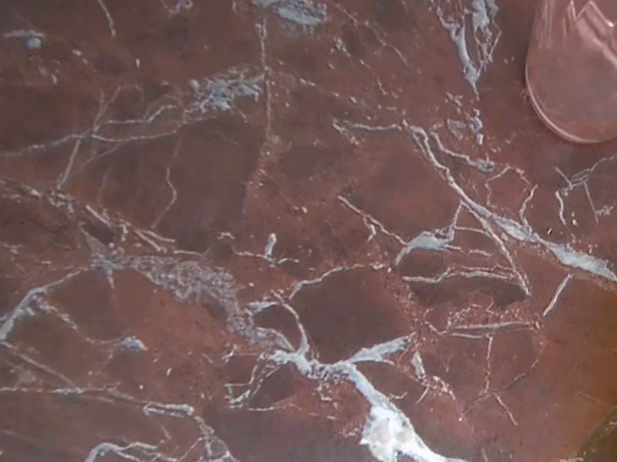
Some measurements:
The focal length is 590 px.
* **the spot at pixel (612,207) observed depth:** 24.8 centimeters.
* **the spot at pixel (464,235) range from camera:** 25.9 centimeters.
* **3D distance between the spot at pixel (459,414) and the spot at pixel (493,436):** 1.8 centimeters.
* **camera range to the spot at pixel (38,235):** 28.8 centimeters.
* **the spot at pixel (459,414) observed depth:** 25.3 centimeters.
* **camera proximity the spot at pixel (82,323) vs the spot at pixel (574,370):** The spot at pixel (574,370).
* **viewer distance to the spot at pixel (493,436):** 25.0 centimeters.
